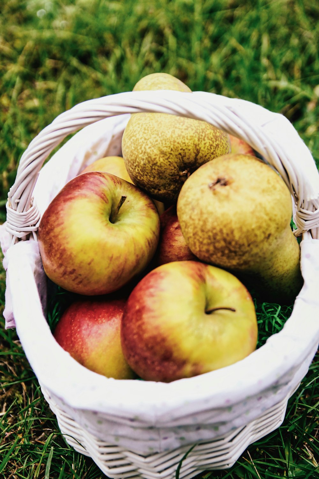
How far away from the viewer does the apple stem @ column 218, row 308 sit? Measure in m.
0.355m
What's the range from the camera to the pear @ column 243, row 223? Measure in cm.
35.3cm
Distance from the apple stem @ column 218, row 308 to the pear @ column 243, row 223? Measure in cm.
5.0cm
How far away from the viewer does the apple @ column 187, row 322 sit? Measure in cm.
33.9cm
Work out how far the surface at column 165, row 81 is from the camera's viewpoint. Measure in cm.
43.9cm
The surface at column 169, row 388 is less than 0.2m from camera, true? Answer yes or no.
no
